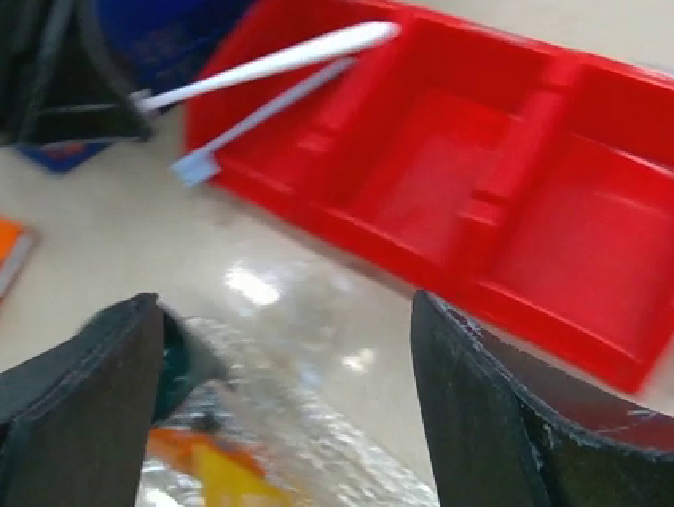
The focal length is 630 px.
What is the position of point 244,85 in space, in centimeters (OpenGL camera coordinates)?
(-7.7, 14.0, -51.3)

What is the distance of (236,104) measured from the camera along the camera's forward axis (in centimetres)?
51.2

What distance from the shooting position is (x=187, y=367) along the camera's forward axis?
1.214ft

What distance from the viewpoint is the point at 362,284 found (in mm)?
464

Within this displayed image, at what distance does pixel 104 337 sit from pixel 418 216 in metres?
0.38

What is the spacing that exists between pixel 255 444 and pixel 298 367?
0.06 metres

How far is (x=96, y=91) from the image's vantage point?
0.30 m

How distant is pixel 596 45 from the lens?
508mm

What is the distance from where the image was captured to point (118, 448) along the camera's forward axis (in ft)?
0.36

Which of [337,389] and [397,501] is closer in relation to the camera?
[397,501]

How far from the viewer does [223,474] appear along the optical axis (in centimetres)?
30.1

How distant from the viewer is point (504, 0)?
545 mm

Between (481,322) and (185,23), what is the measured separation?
328mm

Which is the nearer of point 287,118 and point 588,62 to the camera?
point 588,62

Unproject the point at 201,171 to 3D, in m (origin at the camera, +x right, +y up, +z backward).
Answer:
(-0.104, 0.063, -0.474)

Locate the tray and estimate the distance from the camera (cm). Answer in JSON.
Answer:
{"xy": [429, 141], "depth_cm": 49.8}

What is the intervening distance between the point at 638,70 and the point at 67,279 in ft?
1.49

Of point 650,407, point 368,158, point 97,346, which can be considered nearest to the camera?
point 97,346
